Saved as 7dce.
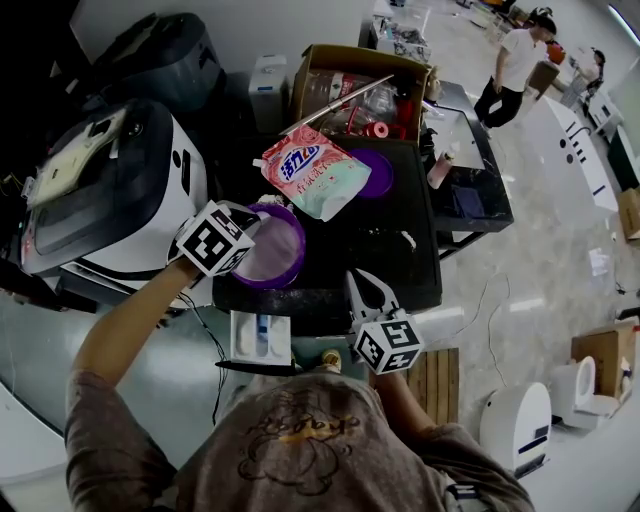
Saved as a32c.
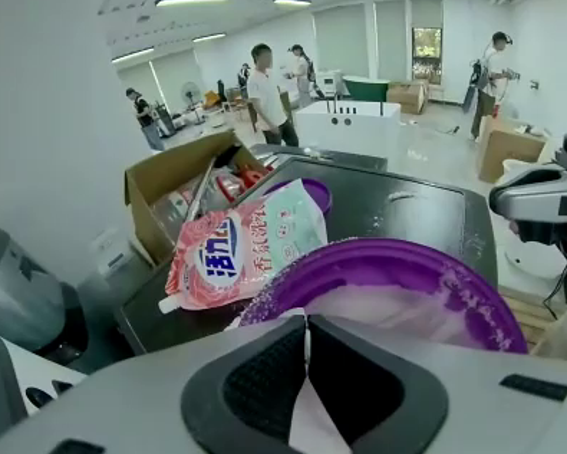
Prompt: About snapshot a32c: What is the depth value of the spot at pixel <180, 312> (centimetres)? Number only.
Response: 32

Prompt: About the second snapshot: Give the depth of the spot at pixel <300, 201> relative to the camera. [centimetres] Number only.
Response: 34

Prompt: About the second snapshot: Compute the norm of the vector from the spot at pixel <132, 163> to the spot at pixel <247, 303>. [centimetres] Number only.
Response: 116

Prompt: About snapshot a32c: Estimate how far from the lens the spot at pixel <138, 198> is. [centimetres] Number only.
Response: 66

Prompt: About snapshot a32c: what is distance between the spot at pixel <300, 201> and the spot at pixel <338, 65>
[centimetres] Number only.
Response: 594

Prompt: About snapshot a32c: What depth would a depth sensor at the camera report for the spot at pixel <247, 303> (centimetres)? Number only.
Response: 31

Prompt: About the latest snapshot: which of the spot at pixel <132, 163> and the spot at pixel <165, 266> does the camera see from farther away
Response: spot at pixel <132, 163>

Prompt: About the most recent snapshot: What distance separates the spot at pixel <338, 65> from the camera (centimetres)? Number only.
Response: 451

